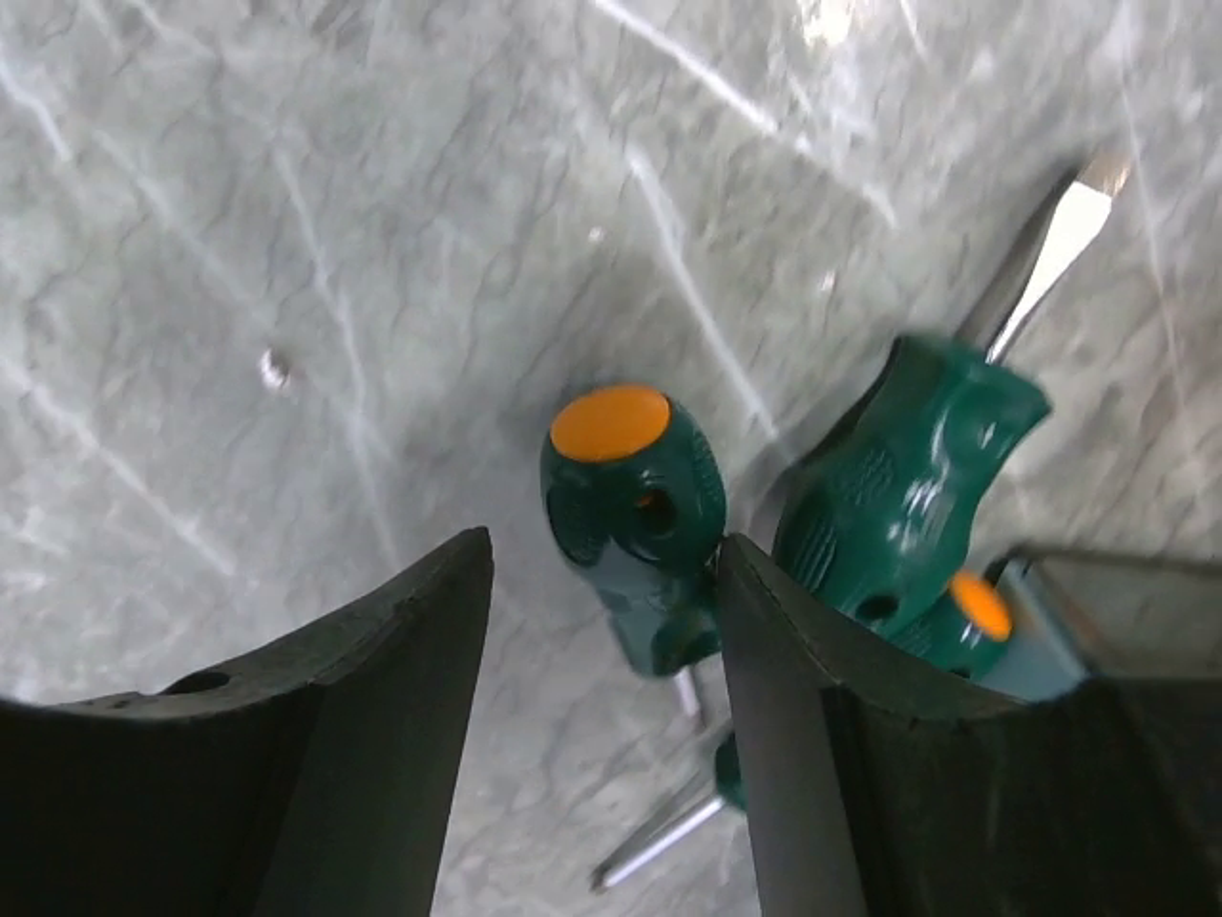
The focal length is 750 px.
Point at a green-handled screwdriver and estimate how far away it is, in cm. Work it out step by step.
Location: (881, 511)
Opposite edges: (898, 339), (1040, 421)
Apparent size = √((1040 - 898)² + (421 - 339)²) = 164 px
Actual size ≈ 3.0 cm
Depth = focal length · actual size / apparent size = 750 · 3.0 / 164 = 13.7 cm
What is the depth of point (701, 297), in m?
0.14
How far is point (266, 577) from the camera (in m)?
0.18
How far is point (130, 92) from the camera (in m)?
0.12
